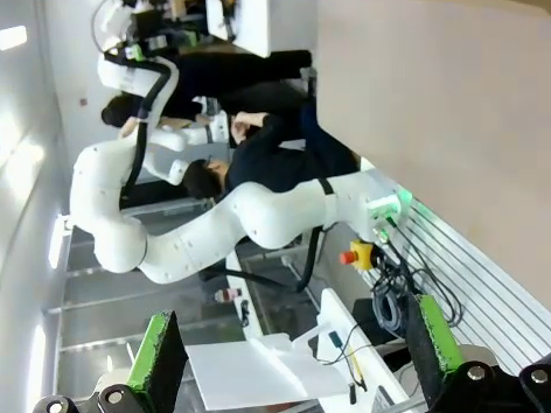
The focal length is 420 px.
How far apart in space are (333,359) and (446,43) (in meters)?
0.992

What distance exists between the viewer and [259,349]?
1.302m

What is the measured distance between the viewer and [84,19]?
15.912ft

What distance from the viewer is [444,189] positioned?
64.9 cm

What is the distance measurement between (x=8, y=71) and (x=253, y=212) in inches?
144.29

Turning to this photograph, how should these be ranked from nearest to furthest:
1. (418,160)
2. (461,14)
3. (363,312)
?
(461,14) → (418,160) → (363,312)

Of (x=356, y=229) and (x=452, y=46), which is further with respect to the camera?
(x=356, y=229)

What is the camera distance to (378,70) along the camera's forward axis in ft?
2.496

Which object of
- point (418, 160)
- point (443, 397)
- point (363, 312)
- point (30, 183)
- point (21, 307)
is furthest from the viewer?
point (30, 183)

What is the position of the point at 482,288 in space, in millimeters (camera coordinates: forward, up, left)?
(766, -162, -412)

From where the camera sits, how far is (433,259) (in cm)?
90.6

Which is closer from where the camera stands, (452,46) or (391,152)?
(452,46)

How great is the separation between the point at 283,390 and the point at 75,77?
5.340 metres

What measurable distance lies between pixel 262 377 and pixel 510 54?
96.9 centimetres

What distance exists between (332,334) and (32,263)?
2934mm

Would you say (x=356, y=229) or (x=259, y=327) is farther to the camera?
(x=259, y=327)

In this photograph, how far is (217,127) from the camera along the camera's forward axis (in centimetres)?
278.3

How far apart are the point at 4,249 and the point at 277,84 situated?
2.313 meters

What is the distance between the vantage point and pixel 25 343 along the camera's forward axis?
2560 mm

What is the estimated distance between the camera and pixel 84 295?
380.5 centimetres

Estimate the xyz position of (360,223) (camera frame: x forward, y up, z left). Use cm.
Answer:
(101.5, -4.1, -20.5)

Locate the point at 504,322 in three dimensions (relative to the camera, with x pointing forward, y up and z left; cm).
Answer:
(71.1, -22.0, -43.9)

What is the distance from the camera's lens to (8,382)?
2.117 metres
